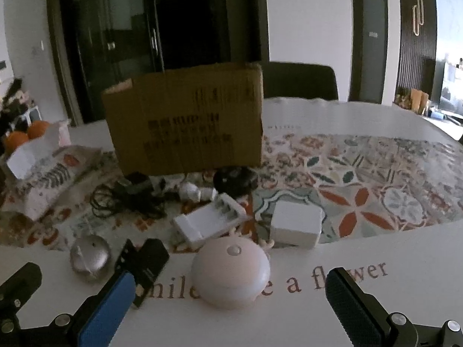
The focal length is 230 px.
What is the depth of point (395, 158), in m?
0.37
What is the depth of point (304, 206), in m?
0.25
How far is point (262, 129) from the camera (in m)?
0.32
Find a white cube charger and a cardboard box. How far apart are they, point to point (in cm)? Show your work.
White cube charger: at (295, 222), depth ≈ 23.3 cm
Cardboard box: at (187, 119), depth ≈ 29.9 cm
Gap across the image ≈ 18.6 cm
Depth gap = 29.9 − 23.3 = 6.6 cm
Distance = √(gap across the image² + depth gap²) = √(18.6² + 6.6²) = 19.7 cm
